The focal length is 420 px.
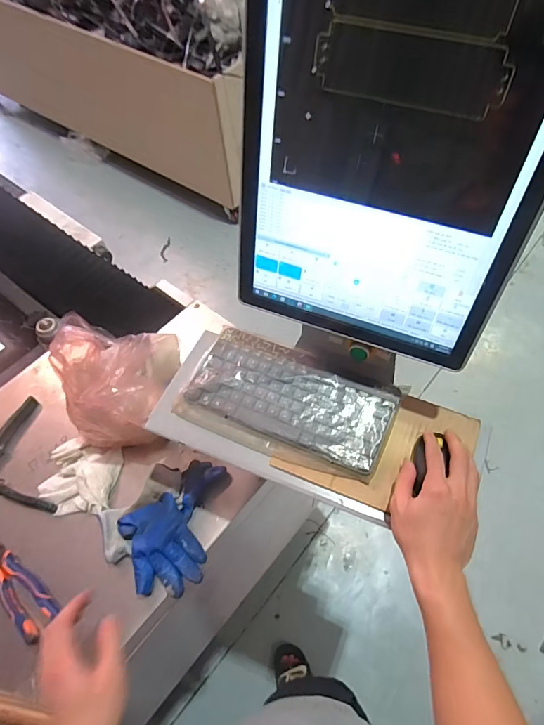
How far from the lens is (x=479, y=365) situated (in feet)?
5.403

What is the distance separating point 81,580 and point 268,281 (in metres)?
0.513

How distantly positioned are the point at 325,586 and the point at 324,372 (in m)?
1.036

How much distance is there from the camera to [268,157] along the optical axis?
1.543ft

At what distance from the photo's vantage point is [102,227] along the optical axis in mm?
2137

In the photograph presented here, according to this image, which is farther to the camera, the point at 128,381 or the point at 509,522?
the point at 509,522

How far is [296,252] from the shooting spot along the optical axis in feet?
1.687

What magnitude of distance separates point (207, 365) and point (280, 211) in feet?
0.778

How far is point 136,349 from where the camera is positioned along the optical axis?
0.702 meters

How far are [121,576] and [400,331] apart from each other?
1.759 ft

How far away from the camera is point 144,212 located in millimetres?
2269

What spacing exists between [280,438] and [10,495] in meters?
0.471

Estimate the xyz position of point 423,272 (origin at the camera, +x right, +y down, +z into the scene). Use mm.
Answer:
(167, -97, 463)

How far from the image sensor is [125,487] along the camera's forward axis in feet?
2.293

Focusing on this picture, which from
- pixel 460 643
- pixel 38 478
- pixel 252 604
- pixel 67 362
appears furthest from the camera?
pixel 252 604

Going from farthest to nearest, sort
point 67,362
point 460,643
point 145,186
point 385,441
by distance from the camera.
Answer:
point 145,186, point 67,362, point 385,441, point 460,643

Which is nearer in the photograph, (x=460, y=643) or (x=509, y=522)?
(x=460, y=643)

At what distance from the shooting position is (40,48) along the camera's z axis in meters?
2.160

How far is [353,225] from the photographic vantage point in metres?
0.470

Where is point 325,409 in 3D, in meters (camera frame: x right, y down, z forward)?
(0.074, 0.065, 0.564)

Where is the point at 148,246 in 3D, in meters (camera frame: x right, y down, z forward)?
(-0.581, -0.540, 2.089)

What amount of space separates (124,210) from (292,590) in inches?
77.03

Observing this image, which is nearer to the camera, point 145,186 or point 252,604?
point 252,604
